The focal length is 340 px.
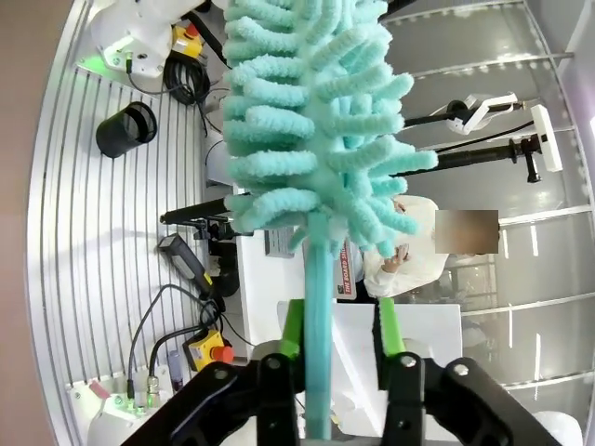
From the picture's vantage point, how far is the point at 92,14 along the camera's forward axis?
510 millimetres

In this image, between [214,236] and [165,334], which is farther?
[214,236]

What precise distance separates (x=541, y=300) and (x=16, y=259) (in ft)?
9.318

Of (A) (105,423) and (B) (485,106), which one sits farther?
(B) (485,106)

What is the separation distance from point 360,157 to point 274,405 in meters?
0.079

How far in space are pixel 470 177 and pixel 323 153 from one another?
8.492ft

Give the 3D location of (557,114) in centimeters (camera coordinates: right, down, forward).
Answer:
(204.1, -89.0, 195.7)

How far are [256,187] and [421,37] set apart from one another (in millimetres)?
3036

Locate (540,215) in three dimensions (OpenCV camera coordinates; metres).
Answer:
(1.828, -0.096, 2.058)

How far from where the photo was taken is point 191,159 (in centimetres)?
81.2

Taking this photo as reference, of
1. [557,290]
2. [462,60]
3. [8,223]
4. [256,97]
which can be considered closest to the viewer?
[256,97]

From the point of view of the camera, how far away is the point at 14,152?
292 millimetres

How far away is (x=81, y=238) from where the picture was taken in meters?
0.510

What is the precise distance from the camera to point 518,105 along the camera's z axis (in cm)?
100.1

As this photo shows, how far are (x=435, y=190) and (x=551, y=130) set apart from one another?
2283mm

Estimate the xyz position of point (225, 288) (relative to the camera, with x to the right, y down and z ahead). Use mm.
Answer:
(-182, 153, 821)

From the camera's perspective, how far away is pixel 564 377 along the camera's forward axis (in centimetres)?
187.1

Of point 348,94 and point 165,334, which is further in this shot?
point 165,334

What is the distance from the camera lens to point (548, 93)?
1.972 metres

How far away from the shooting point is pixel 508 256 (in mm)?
2174

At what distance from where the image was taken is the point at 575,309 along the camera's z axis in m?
1.887

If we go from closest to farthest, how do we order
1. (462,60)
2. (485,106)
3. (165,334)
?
(165,334) → (485,106) → (462,60)

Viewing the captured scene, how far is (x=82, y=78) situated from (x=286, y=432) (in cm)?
70.4
